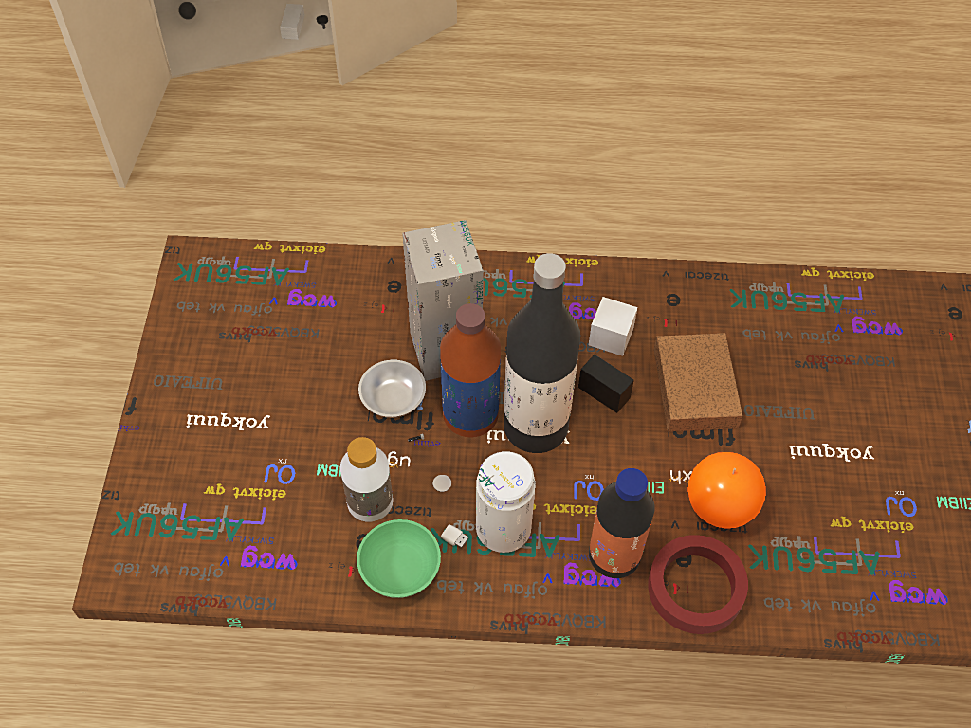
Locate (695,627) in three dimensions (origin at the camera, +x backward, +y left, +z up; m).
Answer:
(-1.236, -0.218, -0.274)

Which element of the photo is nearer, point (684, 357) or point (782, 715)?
point (684, 357)

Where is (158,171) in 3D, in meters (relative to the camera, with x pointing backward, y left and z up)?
(-2.539, 0.697, 0.412)

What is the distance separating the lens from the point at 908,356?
4.735 feet

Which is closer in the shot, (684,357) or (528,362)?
(528,362)

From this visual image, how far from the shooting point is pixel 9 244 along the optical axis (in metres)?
2.427

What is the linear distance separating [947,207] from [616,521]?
1641mm

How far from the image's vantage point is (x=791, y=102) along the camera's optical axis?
8.746 feet

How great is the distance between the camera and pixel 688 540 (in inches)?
50.46

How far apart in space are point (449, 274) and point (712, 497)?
1.202 ft

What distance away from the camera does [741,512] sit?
126.5 cm

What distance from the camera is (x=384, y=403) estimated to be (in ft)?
4.581

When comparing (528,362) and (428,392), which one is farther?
(428,392)

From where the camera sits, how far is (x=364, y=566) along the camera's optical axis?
1271 millimetres

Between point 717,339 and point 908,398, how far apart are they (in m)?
0.236

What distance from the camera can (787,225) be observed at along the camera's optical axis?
247.2 cm

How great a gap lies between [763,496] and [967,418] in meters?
0.302
